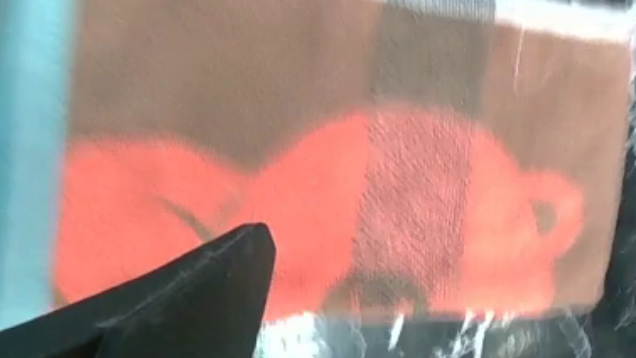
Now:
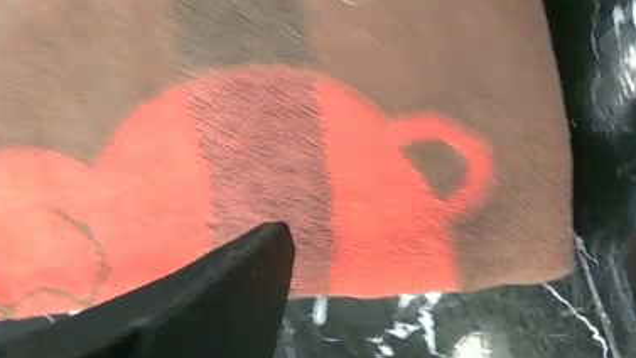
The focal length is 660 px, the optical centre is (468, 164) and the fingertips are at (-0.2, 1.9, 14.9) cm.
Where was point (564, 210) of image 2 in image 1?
[608, 254]
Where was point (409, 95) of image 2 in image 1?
[542, 159]
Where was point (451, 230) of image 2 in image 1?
[545, 264]
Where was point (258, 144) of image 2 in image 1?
[417, 173]
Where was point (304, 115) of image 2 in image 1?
[461, 156]
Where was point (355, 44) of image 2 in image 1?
[515, 112]
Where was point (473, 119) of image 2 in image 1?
[579, 184]
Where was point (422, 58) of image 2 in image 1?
[558, 134]
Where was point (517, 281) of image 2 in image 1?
[581, 302]
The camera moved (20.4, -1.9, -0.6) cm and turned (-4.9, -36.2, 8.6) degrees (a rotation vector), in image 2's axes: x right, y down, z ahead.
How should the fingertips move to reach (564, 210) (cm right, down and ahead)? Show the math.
Same point in image 1: (608, 254)
Lens distortion: small
Corrected for the turn = (608, 254) rotated by (4.9, 36.2, -8.6) degrees = (1215, 150)
Parallax in x = 1215 - 564 = 651 px
Pixels from centre = 1215 - 468 = 747 px
Depth = (focal length · move right - pixels from centre · move ahead) / parallax = (660 · 20.4 - 747 · (-0.6)) / 651 = (13464 - (-448.2)) / 651 = 13912.2 / 651 = 21.4 cm
Right of the camera = (x - centre x) · depth / focal length = (564 - 468) · 21.4 / 660 = 3.1 cm
Down from the camera = (y - centre y) · depth / focal length = (210 - 164) · 21.4 / 660 = 1.5 cm
From the fingertips = (right, down, depth) - fingertips = (3.1, 1.5, 21.4) - (-0.2, 1.9, 14.9) = (3.3, -0.4, 6.5) cm
Would closing now pinch that exact spot? no
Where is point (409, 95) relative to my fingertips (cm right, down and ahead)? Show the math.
Same point in image 1: (542, 159)
Lens distortion: small
Corrected for the turn = (542, 159) rotated by (4.9, 36.2, -8.6) degrees = (1067, 34)
Parallax in x = 1067 - 409 = 658 px
Pixels from centre = 1067 - 468 = 599 px
Depth = (focal length · move right - pixels from centre · move ahead) / parallax = (660 · 20.4 - 599 · (-0.6)) / 658 = (13464 - (-359.4)) / 658 = 13823.4 / 658 = 21.0 cm
Right of the camera = (x - centre x) · depth / focal length = (409 - 468) · 21.0 / 660 = -1.9 cm
Down from the camera = (y - centre y) · depth / focal length = (95 - 164) · 21.0 / 660 = -2.2 cm
From the fingertips = (right, down, depth) - fingertips = (-1.9, -2.2, 21.0) - (-0.2, 1.9, 14.9) = (-1.7, -4.1, 6.1) cm
Would closing now pinch that exact spot? no
